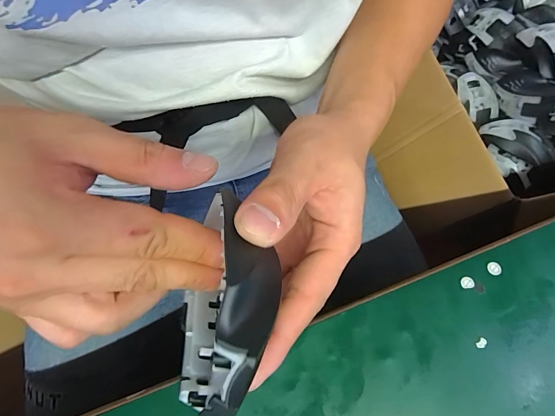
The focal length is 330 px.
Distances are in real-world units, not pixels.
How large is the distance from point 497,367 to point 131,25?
351 millimetres

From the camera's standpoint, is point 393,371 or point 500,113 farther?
point 500,113

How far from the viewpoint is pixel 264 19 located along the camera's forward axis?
10.16 inches

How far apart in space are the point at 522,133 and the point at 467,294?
1.155 ft

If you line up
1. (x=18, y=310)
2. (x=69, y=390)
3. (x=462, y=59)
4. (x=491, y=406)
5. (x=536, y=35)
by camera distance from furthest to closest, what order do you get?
(x=462, y=59), (x=536, y=35), (x=69, y=390), (x=491, y=406), (x=18, y=310)

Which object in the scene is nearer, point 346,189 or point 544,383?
point 346,189

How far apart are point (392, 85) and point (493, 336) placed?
0.202 m

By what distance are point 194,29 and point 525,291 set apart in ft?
1.049

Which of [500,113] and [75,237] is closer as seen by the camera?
[75,237]

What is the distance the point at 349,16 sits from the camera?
0.904 feet

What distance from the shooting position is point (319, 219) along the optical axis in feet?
0.614

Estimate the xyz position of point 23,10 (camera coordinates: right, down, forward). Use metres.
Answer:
(-0.148, -0.116, 0.193)

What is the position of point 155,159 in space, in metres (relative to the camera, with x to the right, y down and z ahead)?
(-0.060, -0.024, 0.162)

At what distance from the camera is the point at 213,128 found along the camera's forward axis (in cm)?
30.3

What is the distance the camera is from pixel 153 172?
0.533ft

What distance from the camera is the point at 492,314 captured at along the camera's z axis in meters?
0.251

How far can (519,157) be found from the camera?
1.590 feet

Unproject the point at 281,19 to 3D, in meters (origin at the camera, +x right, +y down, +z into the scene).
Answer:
(0.003, -0.151, 0.265)

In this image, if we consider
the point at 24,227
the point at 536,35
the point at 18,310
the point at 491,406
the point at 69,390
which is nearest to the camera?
the point at 24,227

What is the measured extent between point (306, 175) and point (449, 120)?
0.386m

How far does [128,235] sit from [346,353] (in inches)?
7.09

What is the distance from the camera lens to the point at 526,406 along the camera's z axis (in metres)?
0.228

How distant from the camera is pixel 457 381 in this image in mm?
235
